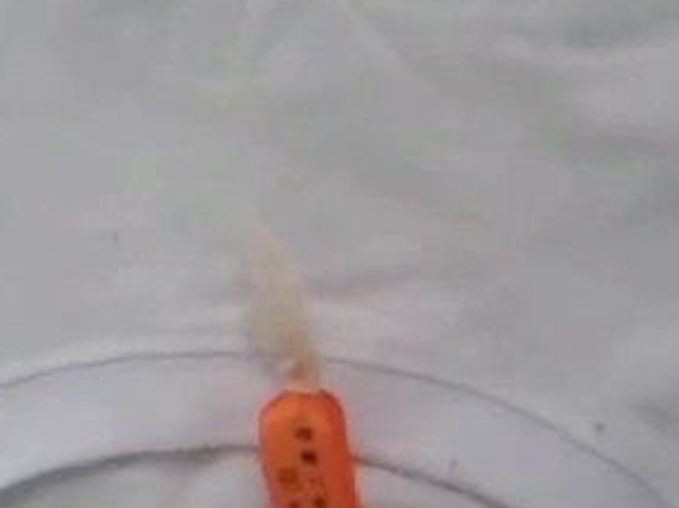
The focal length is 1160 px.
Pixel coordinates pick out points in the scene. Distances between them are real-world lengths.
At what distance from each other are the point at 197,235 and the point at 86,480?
0.052m

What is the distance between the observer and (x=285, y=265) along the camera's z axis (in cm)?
20.9

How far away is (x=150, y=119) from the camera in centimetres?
20.3

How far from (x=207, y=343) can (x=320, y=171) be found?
1.49 inches

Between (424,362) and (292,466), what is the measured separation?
3.1 centimetres

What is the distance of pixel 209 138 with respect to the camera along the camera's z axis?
0.204m

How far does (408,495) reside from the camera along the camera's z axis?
0.699 ft

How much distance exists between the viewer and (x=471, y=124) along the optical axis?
20.2 centimetres

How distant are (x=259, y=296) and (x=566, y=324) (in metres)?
0.056

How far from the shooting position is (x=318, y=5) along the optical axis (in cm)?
19.8

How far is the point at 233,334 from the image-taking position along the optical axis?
0.212 meters

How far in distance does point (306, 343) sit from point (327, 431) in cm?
1.8

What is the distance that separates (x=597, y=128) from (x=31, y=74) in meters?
0.097

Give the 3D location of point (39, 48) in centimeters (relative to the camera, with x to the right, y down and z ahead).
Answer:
(-5.1, -3.5, 20.0)

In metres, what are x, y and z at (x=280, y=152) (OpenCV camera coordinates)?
(-0.010, -0.018, 0.204)

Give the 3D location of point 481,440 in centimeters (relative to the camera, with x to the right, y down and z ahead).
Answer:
(2.6, 3.4, 21.1)

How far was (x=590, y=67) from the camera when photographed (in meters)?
0.200

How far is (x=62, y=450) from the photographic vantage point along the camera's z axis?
0.706 feet
